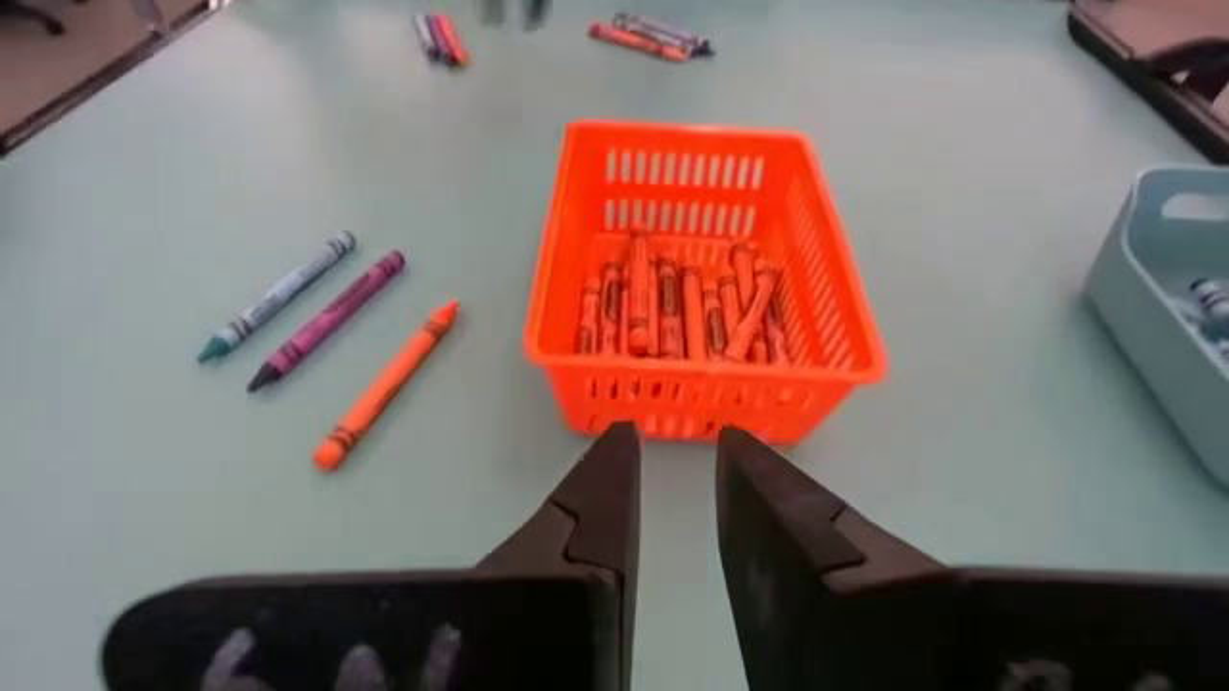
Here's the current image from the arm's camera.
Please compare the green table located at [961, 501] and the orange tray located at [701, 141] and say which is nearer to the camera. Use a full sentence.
In the comparison between the green table located at [961, 501] and the orange tray located at [701, 141], the closer to the camera is the green table.

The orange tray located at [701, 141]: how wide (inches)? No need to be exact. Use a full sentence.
The physical width of the orange tray located at [701, 141] comes out to 4 inches.

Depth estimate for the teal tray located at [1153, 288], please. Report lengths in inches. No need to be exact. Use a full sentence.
The distance from the camera to the teal tray located at [1153, 288] is 10 inches.

